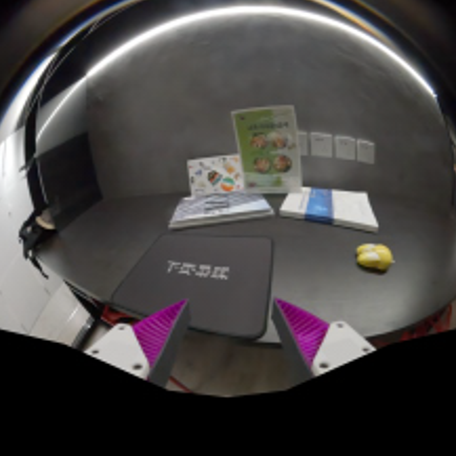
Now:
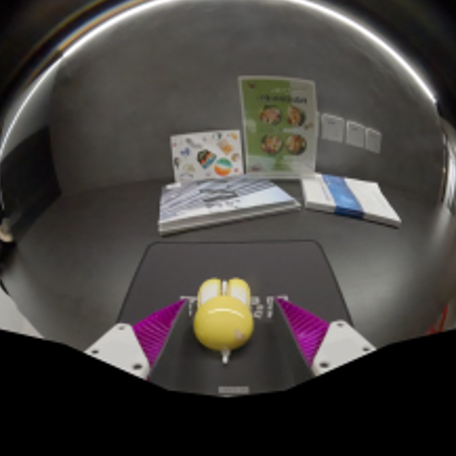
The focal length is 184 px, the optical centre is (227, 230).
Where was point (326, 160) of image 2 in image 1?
[318, 175]
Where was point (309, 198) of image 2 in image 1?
[283, 207]
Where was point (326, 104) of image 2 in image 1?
[313, 122]
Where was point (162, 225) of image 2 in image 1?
[171, 224]
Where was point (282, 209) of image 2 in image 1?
[258, 215]
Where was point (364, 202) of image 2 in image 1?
[340, 210]
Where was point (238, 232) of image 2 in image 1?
[219, 230]
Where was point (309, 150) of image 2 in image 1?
[295, 167]
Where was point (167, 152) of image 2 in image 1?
[185, 172]
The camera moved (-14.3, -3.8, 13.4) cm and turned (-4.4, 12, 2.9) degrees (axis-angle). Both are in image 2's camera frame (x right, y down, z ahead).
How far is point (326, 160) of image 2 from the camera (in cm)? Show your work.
Match in image 1: (318, 175)
Lens distortion: too large to triangulate
Estimated depth ≈ 54.1 cm
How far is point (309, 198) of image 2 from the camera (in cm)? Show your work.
Match in image 1: (283, 207)
Lens distortion: too large to triangulate
Estimated depth ≈ 39.4 cm
